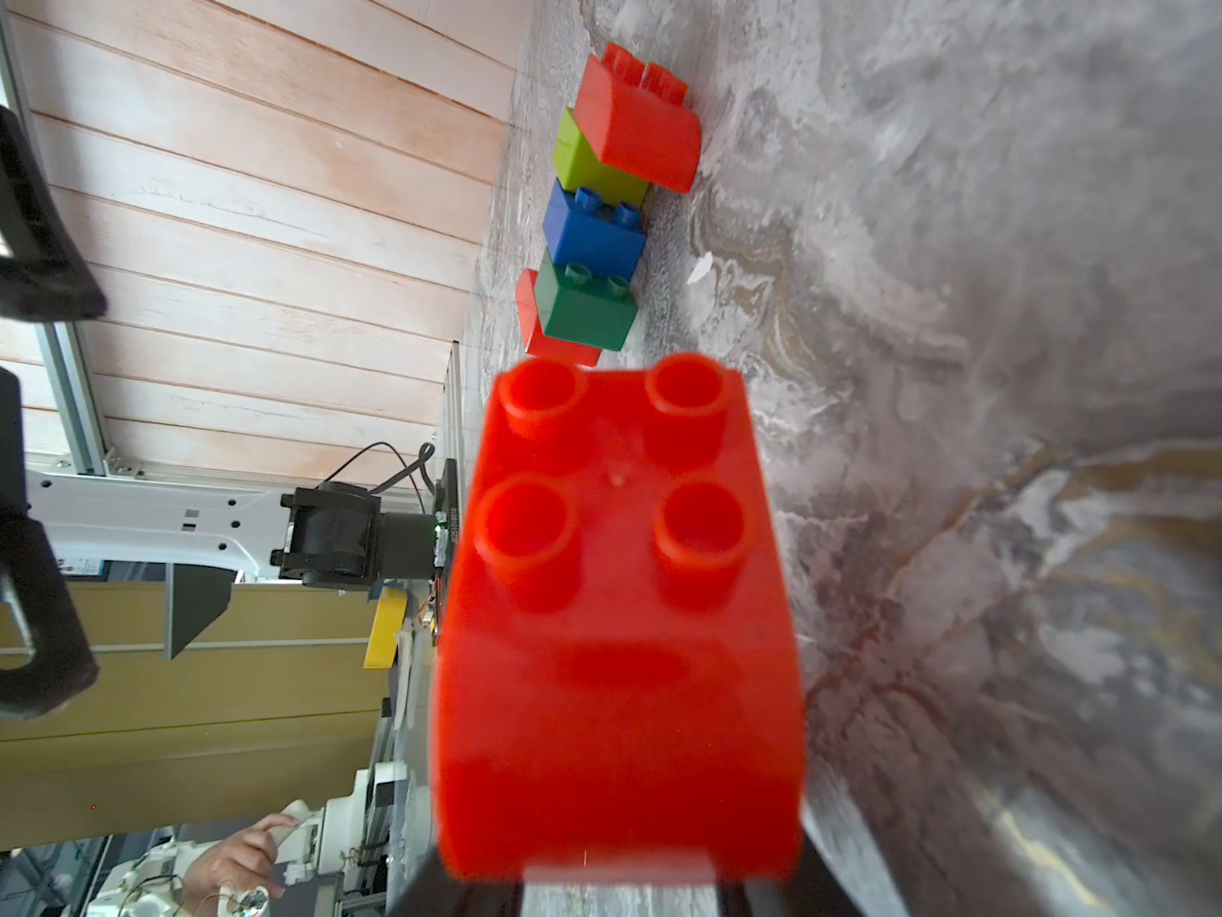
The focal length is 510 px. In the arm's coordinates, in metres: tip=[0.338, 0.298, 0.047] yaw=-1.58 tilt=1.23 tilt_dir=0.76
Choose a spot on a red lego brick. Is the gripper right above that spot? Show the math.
Red lego brick: at (636, 122)
Going straight down, the gripper lands at: (774, 727)
Error right in the image ≈ -0.016 m
Error up in the image ≈ 0.157 m
Image right, in the arm's axes = (cos(yaw), sin(yaw)) = (cos(-1.58), sin(-1.58)) = (-0.009, -1.000)
Image up, in the arm's axes = (-sin(yaw), cos(yaw)) = (1.000, -0.009)
Move = error right × image right + error up × image up = -0.016 × (-0.009, -1.000) + 0.157 × (1.000, -0.009) = (0.157, 0.015) m
Goal = tip + move = (0.338, 0.298) + (0.157, 0.015) = (0.495, 0.313) m
Length of the move = √(0.157² + 0.015²) = 0.158 m
Lined up (within 0.02 m)? 0.158 ≥ 0.02, so no
